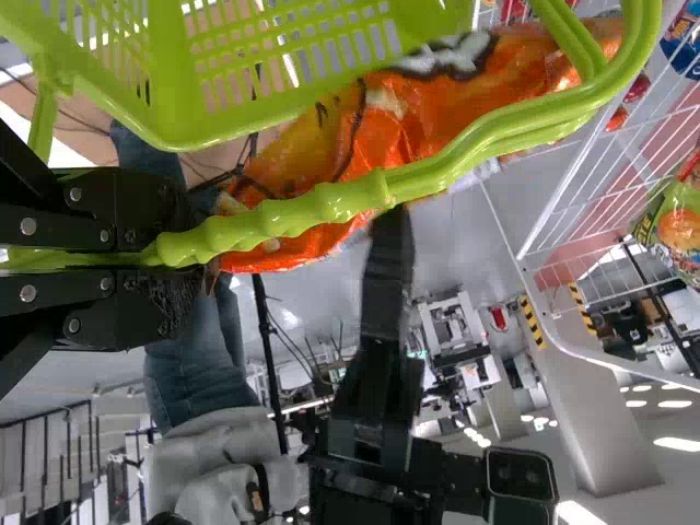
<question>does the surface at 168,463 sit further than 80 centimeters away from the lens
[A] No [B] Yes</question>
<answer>[B] Yes</answer>
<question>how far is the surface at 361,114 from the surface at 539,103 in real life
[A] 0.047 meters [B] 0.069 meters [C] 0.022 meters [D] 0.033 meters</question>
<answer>[B] 0.069 meters</answer>
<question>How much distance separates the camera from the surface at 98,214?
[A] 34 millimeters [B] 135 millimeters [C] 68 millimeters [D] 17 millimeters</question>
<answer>[B] 135 millimeters</answer>
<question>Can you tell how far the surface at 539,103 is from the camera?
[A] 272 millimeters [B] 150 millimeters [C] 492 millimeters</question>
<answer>[B] 150 millimeters</answer>
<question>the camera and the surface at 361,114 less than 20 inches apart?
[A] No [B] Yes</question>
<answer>[B] Yes</answer>
